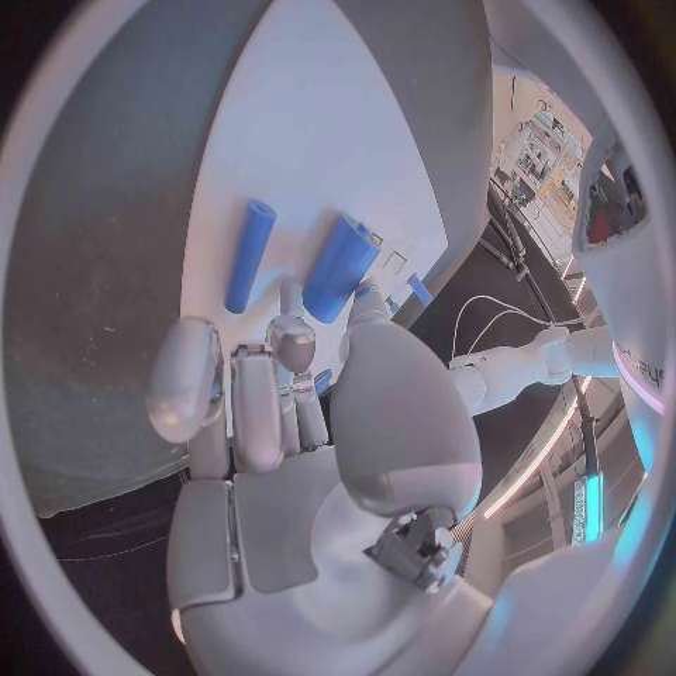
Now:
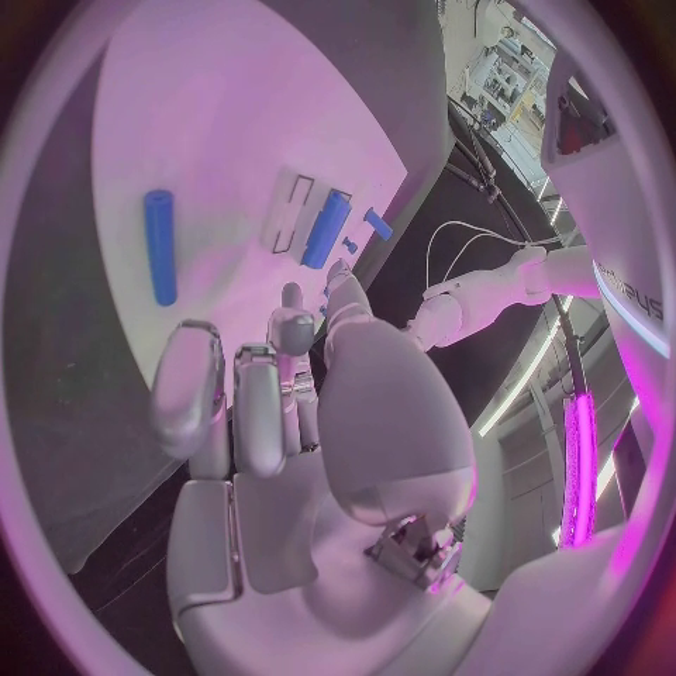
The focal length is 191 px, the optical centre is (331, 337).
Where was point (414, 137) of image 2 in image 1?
[460, 213]
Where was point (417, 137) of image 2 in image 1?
[462, 213]
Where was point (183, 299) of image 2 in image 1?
[245, 312]
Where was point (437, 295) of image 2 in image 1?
[462, 365]
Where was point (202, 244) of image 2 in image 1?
[278, 267]
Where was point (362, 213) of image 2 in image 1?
[407, 277]
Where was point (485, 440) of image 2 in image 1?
[488, 522]
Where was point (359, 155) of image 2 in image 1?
[416, 224]
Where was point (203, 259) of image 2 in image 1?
[274, 281]
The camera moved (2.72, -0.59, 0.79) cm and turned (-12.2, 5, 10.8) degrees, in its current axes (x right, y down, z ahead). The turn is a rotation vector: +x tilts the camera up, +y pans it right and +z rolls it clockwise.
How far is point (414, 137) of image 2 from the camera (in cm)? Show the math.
Match in image 1: (460, 213)
Lens distortion: too large to triangulate
Depth ≈ 21.5 cm
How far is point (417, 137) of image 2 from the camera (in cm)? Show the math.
Match in image 1: (462, 213)
Lens distortion: too large to triangulate
Depth ≈ 22.2 cm
